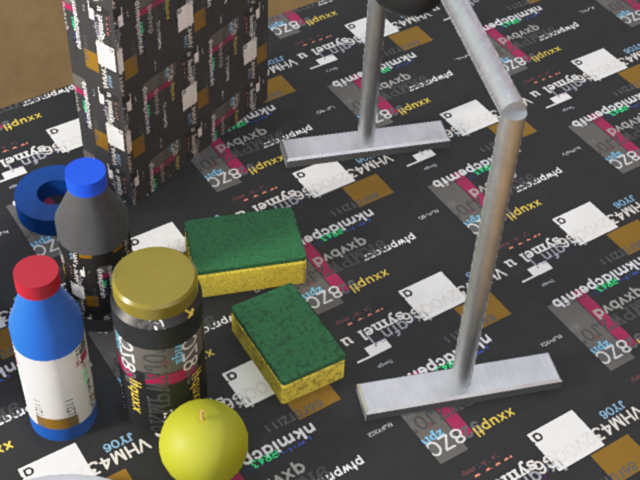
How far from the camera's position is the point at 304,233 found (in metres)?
1.054

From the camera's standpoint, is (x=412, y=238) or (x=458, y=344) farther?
(x=412, y=238)

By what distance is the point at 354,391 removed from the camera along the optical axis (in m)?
0.935

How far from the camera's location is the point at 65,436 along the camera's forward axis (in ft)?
2.917

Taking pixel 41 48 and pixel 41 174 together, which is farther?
pixel 41 48

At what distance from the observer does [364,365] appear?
0.953 m

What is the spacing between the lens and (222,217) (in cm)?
101.6

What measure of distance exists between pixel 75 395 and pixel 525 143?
0.517 m

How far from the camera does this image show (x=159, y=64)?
100.3 centimetres

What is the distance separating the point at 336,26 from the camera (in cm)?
127.3

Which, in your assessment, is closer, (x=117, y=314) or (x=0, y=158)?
(x=117, y=314)

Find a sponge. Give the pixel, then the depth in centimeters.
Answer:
(246,251), 98.9 centimeters

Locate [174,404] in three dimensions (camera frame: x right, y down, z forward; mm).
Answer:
(-107, 120, 870)

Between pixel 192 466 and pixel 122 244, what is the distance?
18.6cm

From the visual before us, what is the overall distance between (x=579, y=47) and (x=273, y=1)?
0.634 meters

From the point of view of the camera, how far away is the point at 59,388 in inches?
33.37

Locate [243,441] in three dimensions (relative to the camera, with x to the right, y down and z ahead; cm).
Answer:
(-5.5, 14.4, 84.8)

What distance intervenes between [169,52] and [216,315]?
0.743 ft
